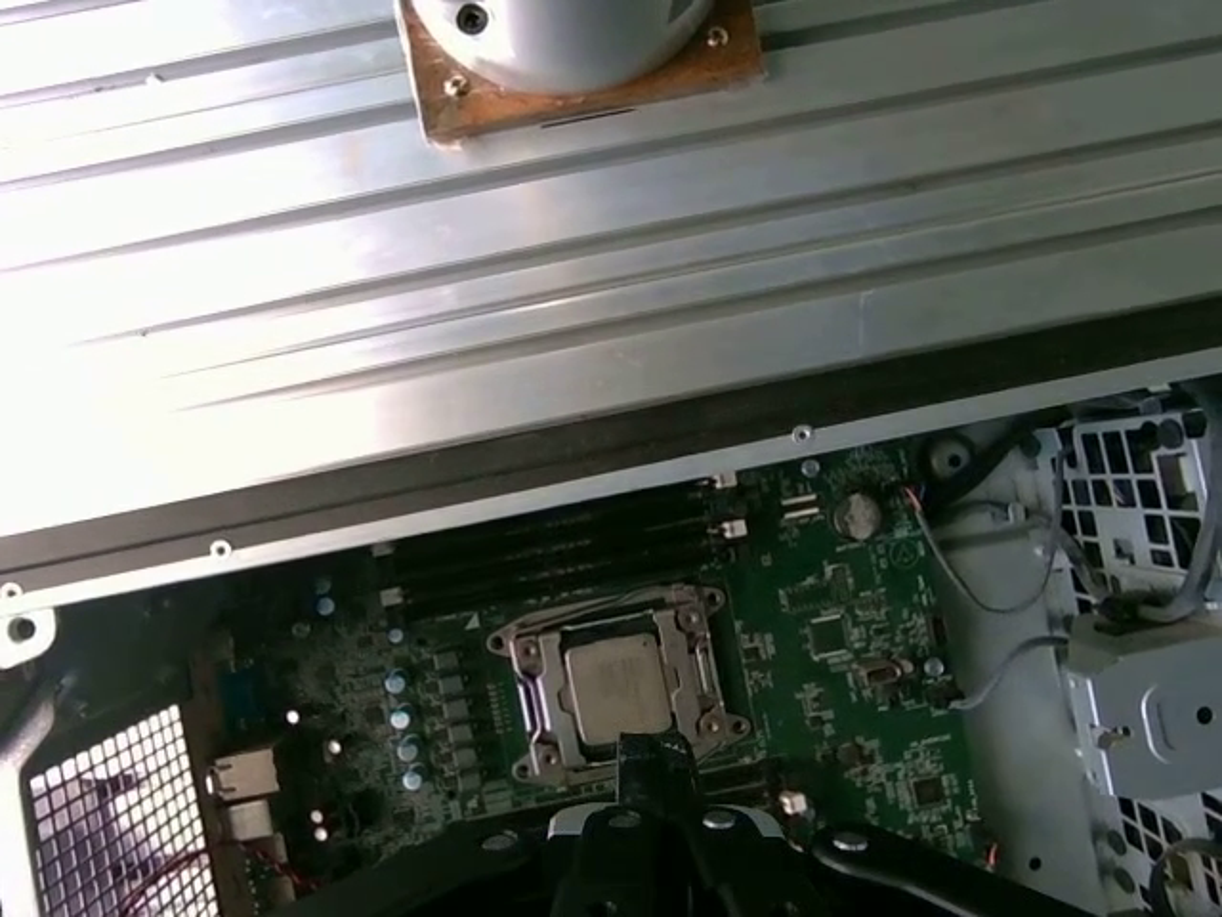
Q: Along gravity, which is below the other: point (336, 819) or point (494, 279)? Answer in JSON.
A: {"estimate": "point (494, 279)"}
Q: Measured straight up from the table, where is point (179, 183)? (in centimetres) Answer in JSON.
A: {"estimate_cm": 0.0}
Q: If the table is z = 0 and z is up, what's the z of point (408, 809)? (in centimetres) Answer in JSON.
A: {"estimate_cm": 1.8}
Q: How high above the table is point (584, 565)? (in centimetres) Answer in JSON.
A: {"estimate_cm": 2.0}
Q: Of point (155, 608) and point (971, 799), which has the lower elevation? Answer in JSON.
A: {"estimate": "point (971, 799)"}
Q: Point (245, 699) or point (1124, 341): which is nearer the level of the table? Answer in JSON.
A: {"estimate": "point (245, 699)"}
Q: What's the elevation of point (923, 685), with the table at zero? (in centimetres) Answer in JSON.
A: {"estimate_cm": 1.6}
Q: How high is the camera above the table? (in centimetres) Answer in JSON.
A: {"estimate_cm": 34.2}
